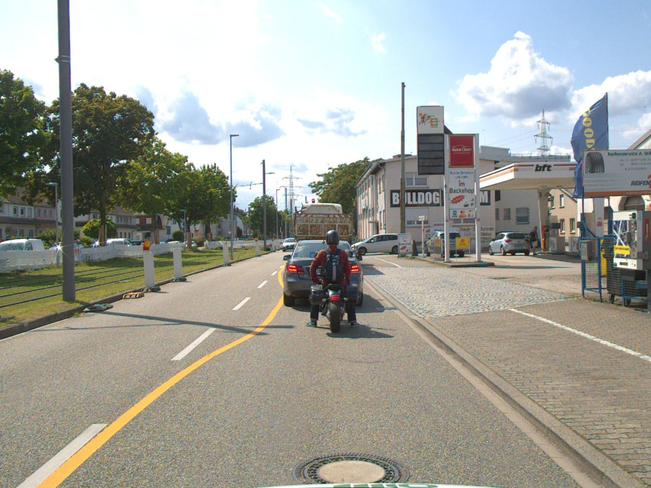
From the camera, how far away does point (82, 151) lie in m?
45.0

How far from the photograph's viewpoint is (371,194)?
70.2 m

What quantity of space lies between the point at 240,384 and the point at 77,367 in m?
2.52

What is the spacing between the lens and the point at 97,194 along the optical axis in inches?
1765

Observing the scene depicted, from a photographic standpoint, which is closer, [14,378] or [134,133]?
[14,378]

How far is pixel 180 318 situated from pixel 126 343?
3.08 meters

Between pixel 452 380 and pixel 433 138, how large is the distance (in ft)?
84.6

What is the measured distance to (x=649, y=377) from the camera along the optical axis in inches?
263

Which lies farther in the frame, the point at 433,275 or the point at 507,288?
the point at 433,275

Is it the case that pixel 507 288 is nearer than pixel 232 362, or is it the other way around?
pixel 232 362

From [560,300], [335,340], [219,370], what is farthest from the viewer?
[560,300]

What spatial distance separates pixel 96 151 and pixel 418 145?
23316 mm

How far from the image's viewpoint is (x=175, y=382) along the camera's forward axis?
7.47m

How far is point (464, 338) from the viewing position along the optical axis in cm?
967

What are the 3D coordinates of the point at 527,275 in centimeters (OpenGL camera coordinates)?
(735, -108, -2373)

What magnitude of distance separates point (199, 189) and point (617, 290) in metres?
70.3

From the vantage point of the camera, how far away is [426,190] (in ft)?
184

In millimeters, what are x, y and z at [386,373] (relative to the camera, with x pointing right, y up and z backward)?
(704, -1424, -7577)

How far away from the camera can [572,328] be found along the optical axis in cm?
1007

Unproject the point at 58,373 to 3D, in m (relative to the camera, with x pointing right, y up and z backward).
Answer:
(-3.19, -1.47, -7.98)

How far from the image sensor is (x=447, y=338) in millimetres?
9869

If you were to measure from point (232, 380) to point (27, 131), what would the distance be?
2693 cm

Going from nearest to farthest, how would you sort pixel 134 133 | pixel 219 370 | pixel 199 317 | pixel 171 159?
pixel 219 370
pixel 199 317
pixel 134 133
pixel 171 159
